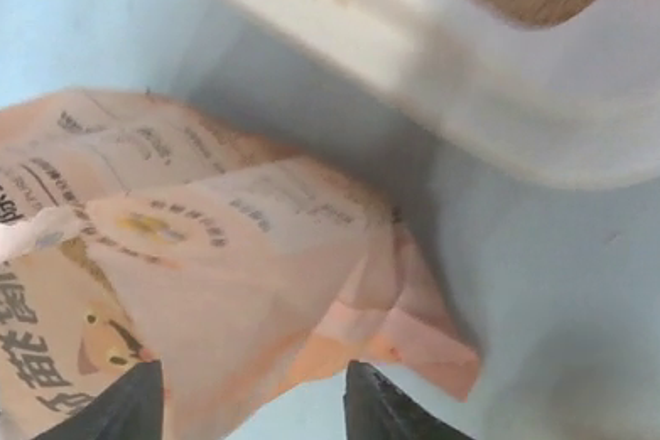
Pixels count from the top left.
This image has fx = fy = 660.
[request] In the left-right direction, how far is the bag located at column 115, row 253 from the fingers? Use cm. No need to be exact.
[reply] left: 4cm
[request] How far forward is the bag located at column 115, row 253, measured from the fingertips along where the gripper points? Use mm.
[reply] 52mm
